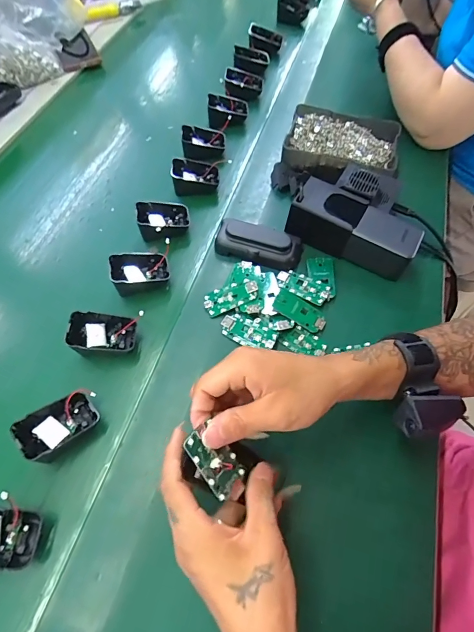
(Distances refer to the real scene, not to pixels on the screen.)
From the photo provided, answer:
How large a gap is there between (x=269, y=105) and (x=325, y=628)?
2.466 ft

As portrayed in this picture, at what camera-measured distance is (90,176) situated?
579 millimetres

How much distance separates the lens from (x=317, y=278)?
457 millimetres

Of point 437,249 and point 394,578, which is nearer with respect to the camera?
point 394,578

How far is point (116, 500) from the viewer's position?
329 mm

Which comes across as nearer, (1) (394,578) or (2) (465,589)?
(1) (394,578)

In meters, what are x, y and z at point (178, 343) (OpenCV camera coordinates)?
(-0.064, 0.030, 0.411)

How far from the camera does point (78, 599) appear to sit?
0.302 meters

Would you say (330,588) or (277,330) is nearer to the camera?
(330,588)

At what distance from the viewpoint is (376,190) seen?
0.462 meters

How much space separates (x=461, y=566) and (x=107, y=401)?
0.396 metres

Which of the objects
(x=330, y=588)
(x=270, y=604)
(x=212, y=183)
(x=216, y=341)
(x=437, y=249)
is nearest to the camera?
(x=270, y=604)

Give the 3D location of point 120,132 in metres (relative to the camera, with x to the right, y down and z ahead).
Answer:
(-0.201, -0.316, 0.639)

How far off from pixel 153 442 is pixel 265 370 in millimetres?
153

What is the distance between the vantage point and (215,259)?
1.568ft

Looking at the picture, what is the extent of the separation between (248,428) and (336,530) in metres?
0.138

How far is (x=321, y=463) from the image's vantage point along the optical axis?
0.347m

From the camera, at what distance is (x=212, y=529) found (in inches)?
10.12

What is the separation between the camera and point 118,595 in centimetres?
30.0

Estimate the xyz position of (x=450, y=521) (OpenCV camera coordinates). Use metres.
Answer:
(0.230, 0.222, 0.401)

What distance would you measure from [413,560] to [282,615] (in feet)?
0.488

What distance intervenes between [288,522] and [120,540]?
0.472 feet

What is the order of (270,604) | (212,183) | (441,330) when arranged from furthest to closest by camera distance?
(212,183), (441,330), (270,604)
